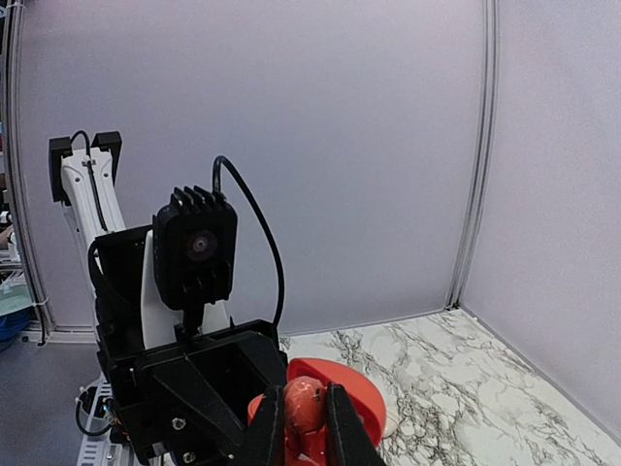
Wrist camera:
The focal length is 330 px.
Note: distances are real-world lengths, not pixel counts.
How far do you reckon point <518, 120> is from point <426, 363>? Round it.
Approximately 0.57 m.
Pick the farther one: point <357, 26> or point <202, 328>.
point <357, 26>
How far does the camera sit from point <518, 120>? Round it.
That's 0.63 m.
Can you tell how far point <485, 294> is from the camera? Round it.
About 0.76 m from the camera.
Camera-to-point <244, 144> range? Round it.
Approximately 0.60 m.
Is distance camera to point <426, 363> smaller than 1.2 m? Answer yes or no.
yes
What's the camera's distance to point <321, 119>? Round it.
Looks like 0.63 m.
